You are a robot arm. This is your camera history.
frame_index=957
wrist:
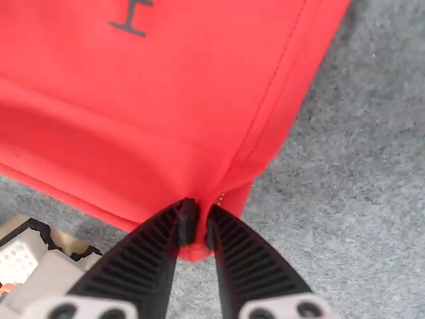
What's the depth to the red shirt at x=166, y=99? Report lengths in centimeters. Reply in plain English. Estimated at 16.2 cm.
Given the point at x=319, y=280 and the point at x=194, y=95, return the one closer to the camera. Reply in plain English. Going with the point at x=194, y=95.
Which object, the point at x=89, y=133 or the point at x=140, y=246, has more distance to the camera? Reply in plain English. The point at x=89, y=133, it's more distant.
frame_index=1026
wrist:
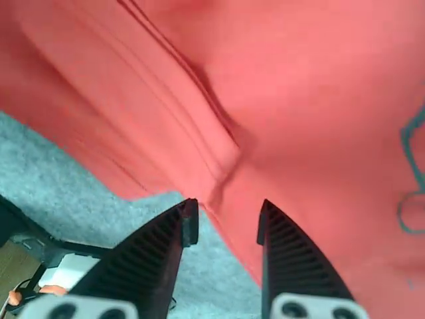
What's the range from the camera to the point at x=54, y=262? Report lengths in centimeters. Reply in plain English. It's about 25.1 cm away.
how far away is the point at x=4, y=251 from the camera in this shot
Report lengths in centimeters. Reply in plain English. About 22.9 cm from the camera.
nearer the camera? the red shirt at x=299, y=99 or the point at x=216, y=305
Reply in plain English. Looks like the red shirt at x=299, y=99.
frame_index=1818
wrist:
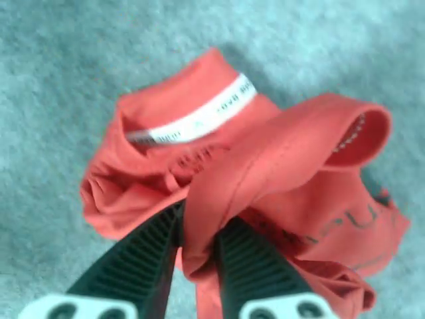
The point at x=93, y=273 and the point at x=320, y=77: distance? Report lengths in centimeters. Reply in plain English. approx 13.3 cm
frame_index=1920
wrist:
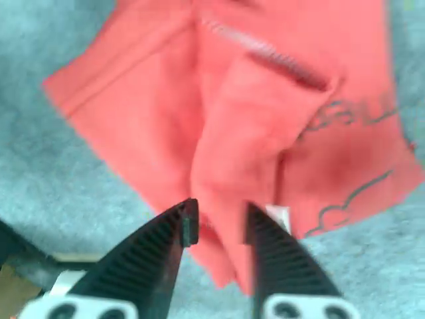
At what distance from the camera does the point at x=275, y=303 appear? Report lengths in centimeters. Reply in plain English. About 7.3 cm.
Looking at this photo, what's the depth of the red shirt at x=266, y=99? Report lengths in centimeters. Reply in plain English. I'd estimate 15.7 cm.
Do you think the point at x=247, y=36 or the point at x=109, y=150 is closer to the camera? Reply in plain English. The point at x=247, y=36 sits closer.
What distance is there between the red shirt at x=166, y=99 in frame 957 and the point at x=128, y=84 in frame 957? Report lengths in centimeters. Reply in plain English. approx 2.2 cm
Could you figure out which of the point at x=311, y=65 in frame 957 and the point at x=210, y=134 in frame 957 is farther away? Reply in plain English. The point at x=210, y=134 in frame 957, it's more distant.
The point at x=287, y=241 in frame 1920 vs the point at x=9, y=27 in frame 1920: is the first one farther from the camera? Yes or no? No
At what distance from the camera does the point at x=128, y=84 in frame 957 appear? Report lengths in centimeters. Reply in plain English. 16.2 cm or so.
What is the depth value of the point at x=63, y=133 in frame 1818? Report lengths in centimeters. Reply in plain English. Estimated at 16.7 cm.
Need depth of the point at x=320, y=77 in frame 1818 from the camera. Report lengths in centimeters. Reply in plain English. The depth is 15.4 cm.
